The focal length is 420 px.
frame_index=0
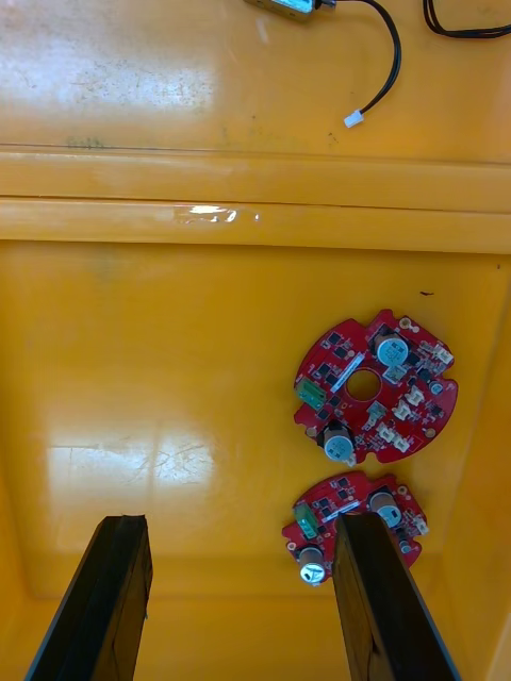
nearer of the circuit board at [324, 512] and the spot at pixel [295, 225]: the spot at pixel [295, 225]
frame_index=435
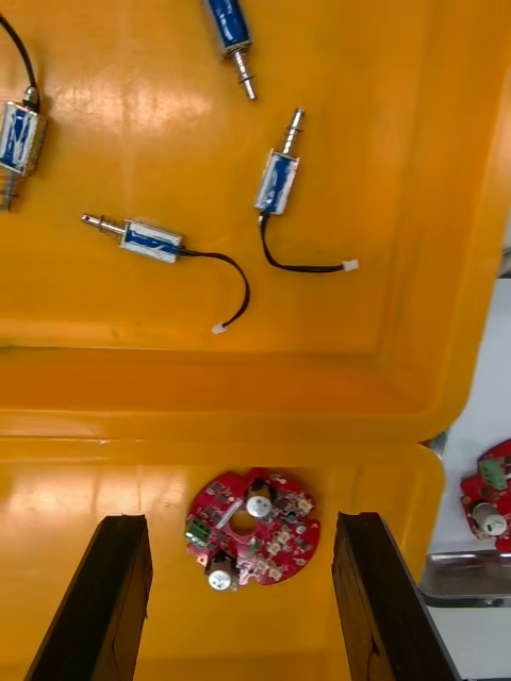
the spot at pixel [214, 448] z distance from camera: 20.0 cm
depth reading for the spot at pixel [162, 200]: 22.5 cm
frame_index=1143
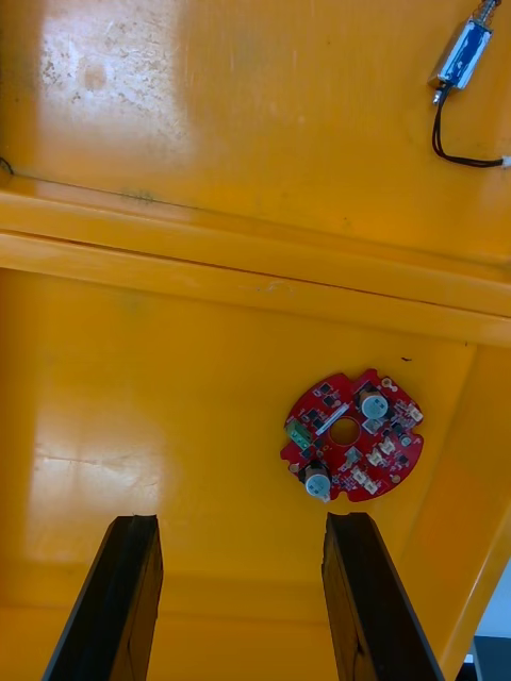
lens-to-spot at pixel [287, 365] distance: 26.7 cm
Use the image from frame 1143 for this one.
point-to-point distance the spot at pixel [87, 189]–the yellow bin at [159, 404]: 13.6 cm
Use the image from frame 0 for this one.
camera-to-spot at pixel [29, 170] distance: 14.5 cm
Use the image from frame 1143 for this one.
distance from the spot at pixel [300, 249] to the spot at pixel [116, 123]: 12.4 cm
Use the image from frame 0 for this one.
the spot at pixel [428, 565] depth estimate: 30.1 cm
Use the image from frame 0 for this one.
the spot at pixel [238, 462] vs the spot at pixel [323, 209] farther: the spot at pixel [238, 462]
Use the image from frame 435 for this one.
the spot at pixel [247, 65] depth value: 20.2 cm
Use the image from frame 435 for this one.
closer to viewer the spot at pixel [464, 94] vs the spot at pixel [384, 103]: the spot at pixel [464, 94]
